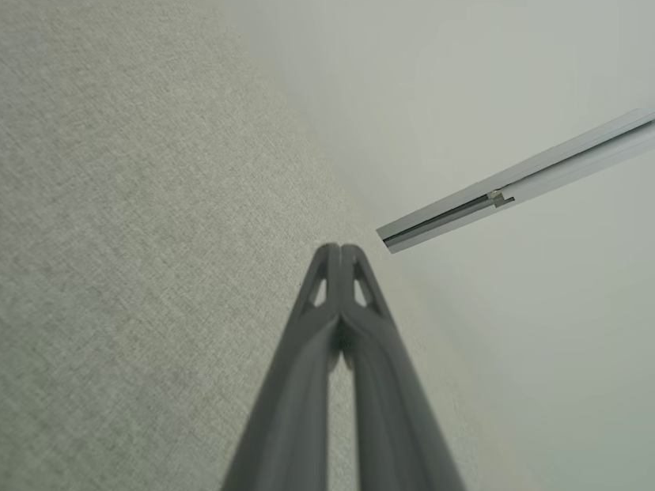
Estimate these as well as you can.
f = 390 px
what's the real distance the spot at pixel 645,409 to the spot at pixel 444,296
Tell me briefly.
Estimated: 56.4 centimetres.
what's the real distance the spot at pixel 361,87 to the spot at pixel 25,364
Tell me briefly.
Estimated: 62.0 centimetres.
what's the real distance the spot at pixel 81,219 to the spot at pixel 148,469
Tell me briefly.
Estimated: 10.1 centimetres.
